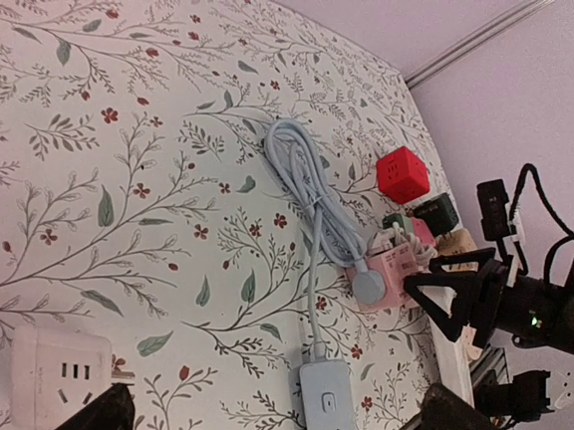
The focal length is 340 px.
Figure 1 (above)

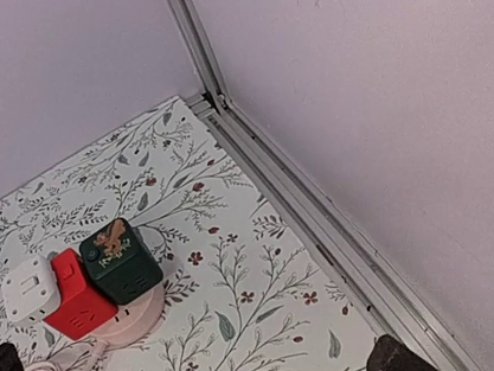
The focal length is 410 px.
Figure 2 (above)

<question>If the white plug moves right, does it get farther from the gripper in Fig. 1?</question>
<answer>No.</answer>
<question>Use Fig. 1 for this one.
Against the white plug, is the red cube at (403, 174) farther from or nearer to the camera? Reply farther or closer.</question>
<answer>Farther.</answer>
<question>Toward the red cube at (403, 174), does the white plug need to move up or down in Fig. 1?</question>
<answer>Up.</answer>
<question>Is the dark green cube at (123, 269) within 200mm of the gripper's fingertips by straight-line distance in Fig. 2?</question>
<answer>No.</answer>
